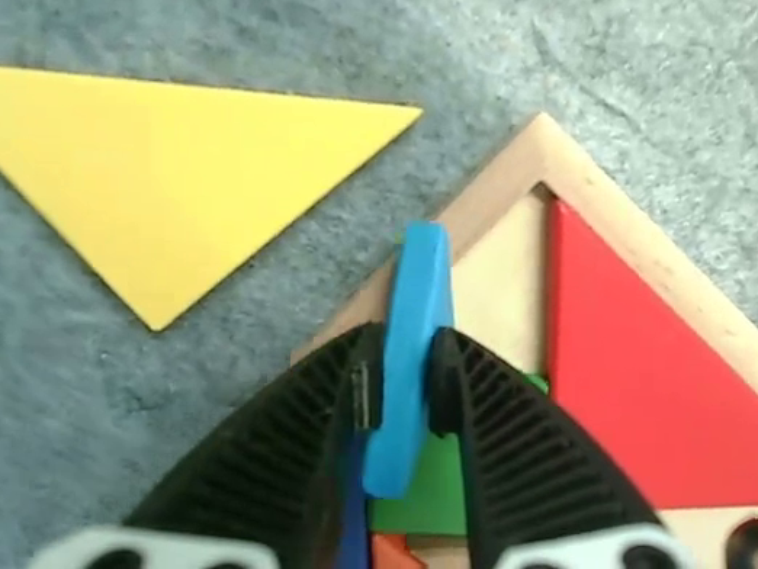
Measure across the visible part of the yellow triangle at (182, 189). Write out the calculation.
True size ≈ 4.6 cm
Edges: (170, 322), (193, 85)
Size in pixels = √((193 - 170)² + (322 - 85)²) = 238 px
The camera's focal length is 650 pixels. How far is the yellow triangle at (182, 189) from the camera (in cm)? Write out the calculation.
Distance = focal length × true size / size in pixels = 650 × 4.6 / 238 = 12.6 cm
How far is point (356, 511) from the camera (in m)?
0.134
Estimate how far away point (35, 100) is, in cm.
12.0
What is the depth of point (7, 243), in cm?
13.5
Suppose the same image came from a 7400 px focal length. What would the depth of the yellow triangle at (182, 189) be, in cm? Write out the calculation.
Distance = focal length × true size / size in pixels = 7400 × 4.6 / 238 = 143.0 cm
